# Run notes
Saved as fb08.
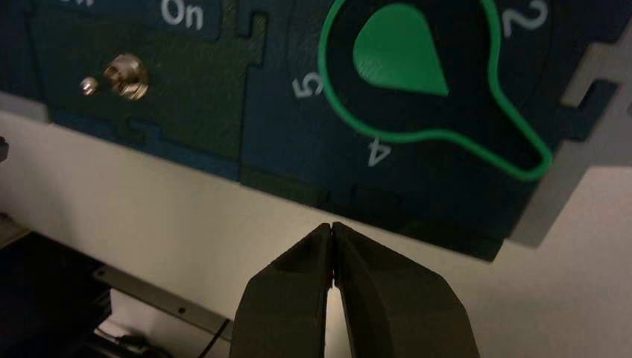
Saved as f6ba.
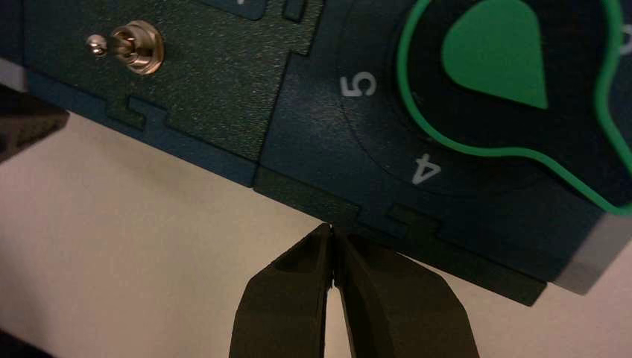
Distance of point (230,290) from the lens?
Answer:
23.0 centimetres.
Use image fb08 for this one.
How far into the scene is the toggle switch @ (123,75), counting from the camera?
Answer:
11.7 centimetres.
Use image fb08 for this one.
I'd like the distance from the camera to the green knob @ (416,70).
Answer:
9.2 centimetres.
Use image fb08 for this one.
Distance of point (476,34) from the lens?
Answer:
8.5 centimetres.
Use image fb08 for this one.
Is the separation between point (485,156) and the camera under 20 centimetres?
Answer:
Yes.
